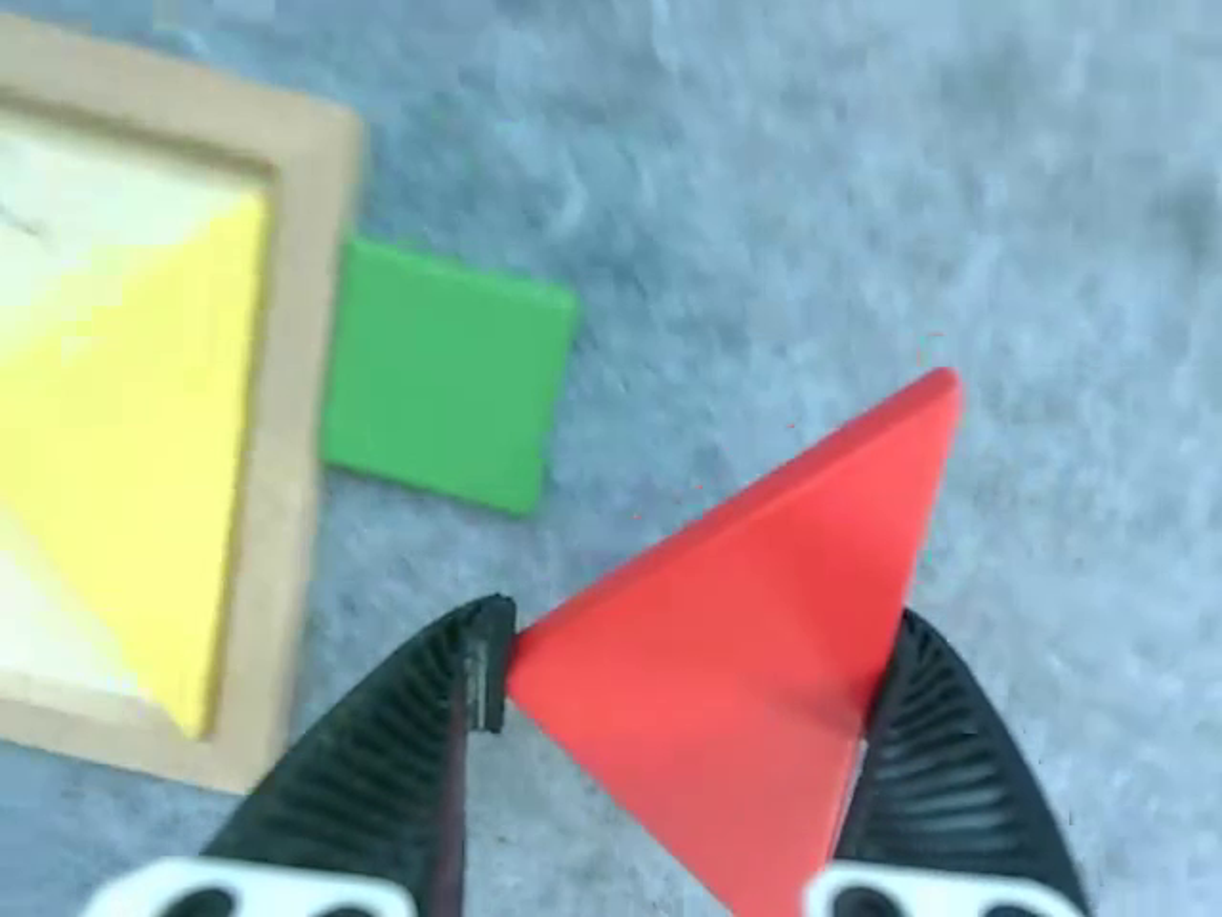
Would a hand coming straight in from the left edge of the frame pass the green square's horizontal position before reaching the yellow triangle's?
Answer:
no
If the box drawn around the yellow triangle is expanded until it covers the green square too, which vertical edge of the box stays where it was, the right or left one?
Answer:
left
